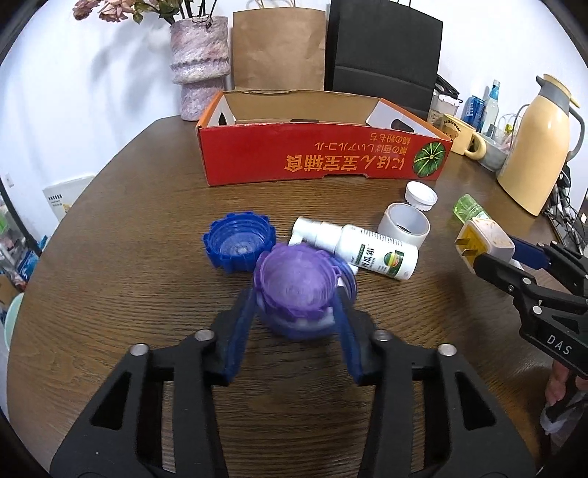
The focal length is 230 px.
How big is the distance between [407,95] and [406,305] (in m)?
0.475

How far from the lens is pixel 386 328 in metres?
0.133

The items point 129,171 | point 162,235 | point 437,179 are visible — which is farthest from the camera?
point 437,179

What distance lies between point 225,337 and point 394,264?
12.4cm

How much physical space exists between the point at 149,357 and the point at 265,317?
69 millimetres

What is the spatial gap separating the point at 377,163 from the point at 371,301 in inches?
6.81

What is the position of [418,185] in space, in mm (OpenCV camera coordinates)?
(152, -58, 239)

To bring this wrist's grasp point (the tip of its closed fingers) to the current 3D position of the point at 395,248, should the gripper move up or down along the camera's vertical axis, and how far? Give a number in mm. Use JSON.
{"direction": "up", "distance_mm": 24}

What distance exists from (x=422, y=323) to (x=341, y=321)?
90 mm

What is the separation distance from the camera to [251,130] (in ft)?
0.643

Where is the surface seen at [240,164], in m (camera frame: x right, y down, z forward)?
(-0.053, -0.070, 0.222)

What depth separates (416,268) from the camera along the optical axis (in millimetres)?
171

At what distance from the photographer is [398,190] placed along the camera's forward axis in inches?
10.02

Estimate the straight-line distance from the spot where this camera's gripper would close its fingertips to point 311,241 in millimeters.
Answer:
44

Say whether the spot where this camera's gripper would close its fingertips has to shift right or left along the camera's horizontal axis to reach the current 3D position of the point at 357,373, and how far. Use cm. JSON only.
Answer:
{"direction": "right", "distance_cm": 2.1}

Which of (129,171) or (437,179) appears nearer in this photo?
(129,171)

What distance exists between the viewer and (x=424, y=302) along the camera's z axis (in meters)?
0.148

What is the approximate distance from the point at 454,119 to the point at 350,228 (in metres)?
0.513

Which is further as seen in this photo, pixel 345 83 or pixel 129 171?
pixel 345 83

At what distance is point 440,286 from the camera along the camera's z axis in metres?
0.158

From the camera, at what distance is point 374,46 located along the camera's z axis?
0.323 metres

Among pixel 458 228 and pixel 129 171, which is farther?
pixel 129 171

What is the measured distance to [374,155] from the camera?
0.240 metres

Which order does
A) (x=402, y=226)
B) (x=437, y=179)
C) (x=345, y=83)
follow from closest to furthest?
(x=402, y=226), (x=437, y=179), (x=345, y=83)

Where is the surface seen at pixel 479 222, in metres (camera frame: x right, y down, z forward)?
(0.149, -0.009, 0.135)

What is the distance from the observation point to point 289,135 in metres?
0.207

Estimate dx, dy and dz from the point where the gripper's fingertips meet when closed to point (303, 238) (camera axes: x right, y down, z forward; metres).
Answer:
(0.008, -0.031, 0.032)
